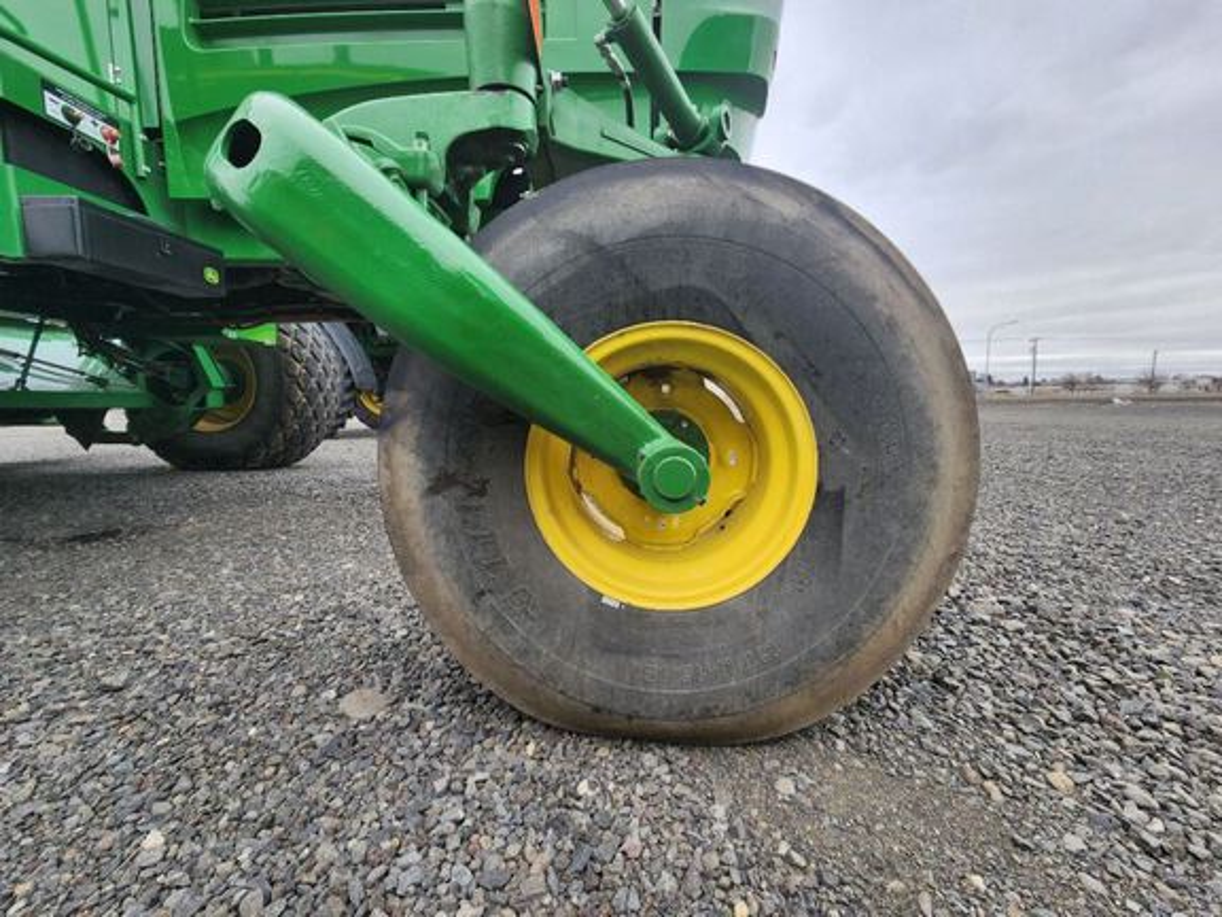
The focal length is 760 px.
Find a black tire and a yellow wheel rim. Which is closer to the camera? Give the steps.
Black tire: pixel (834, 372), depth ≈ 116.8 cm
Yellow wheel rim: pixel (739, 468), depth ≈ 130.0 cm
Depths: 116.8 < 130.0
Closer to the camera: black tire
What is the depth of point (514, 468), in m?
1.201
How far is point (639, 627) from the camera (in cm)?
116.0
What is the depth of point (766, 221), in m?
1.186
